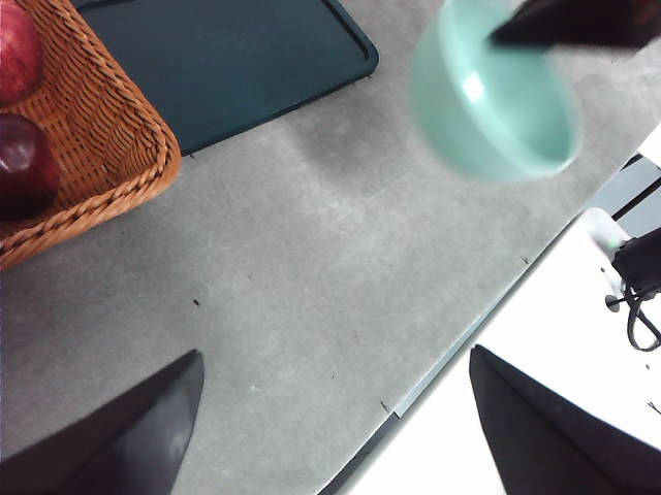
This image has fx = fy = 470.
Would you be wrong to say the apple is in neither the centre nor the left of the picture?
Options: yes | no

yes

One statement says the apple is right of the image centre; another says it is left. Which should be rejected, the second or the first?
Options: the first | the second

the first

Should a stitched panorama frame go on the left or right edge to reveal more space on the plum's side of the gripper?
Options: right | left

left

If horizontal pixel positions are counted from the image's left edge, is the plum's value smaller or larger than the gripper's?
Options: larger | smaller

smaller

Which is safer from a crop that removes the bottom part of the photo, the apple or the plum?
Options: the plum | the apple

the apple

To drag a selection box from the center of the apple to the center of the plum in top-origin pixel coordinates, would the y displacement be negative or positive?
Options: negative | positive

positive

